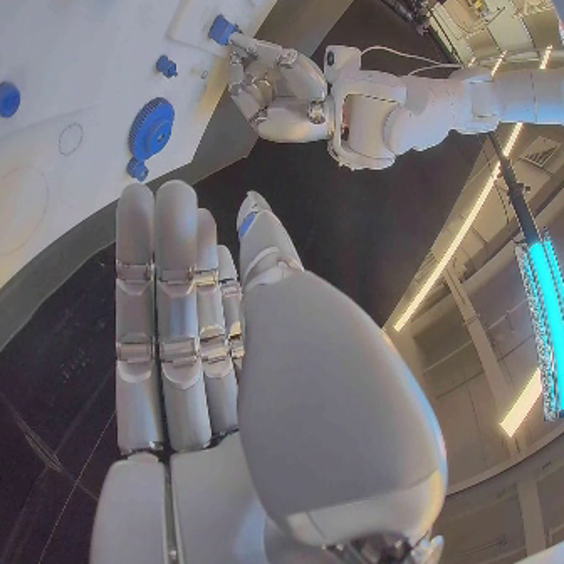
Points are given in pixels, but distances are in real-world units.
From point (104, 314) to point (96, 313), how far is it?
0.106 feet

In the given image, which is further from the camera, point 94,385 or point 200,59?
point 94,385

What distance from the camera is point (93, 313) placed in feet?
2.054

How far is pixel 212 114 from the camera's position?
13.50 inches

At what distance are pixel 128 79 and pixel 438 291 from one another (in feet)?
10.013

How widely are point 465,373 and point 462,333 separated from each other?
0.366 metres

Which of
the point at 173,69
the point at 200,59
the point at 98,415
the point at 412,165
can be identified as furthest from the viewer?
the point at 412,165

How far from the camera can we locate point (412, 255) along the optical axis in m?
1.147

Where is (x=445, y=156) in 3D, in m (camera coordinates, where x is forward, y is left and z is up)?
(0.966, -0.882, 0.553)

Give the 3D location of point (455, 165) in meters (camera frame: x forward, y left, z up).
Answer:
(0.975, -0.961, 0.530)

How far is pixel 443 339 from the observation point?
2.140 meters

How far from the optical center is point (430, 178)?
1.010 metres

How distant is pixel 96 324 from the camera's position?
2.035 feet

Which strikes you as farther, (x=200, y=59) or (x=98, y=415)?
(x=98, y=415)

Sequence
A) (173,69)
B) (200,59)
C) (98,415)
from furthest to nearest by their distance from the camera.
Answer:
(98,415), (200,59), (173,69)

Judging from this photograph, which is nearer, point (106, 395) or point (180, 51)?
point (180, 51)

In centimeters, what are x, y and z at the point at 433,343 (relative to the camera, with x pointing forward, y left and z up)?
(224.1, -176.9, -56.4)

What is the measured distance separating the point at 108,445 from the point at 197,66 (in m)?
0.795

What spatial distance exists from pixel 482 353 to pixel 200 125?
227.2 cm

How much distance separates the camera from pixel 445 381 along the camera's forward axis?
6.374 ft

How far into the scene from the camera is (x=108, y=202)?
0.226 metres

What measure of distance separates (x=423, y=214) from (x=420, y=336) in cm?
185.4

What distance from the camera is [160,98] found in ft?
0.649
